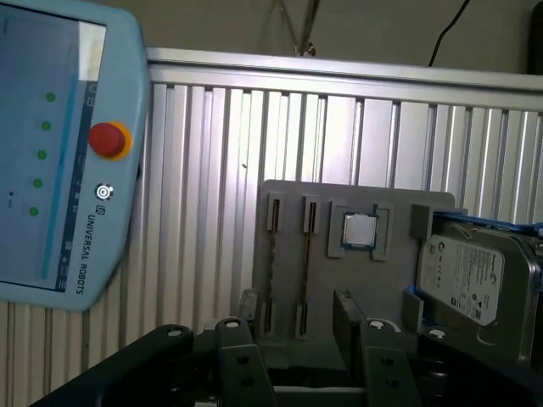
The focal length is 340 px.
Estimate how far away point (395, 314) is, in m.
0.359
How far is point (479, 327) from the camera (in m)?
0.254
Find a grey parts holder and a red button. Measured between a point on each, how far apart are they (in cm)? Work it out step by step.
Grey parts holder: at (304, 260), depth: about 35.2 cm
Red button: at (106, 137), depth: about 29.4 cm
Offset across the image: about 21.5 cm
Depth offset = 35.2 - 29.4 = 5.8 cm
Straight-line distance = sqrt(offset across the image^2 + depth offset^2) = sqrt(21.5^2 + 5.8^2) = 22.3 cm
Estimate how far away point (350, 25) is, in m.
1.018
